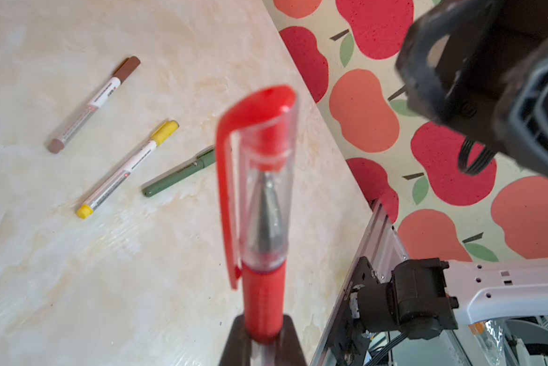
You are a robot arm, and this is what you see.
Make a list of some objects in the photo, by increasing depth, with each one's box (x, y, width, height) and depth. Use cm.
- brown marker: [48, 56, 92, 98]; 26.5 cm
- yellow marker: [76, 120, 103, 99]; 28.8 cm
- green marker: [142, 146, 73, 51]; 38.3 cm

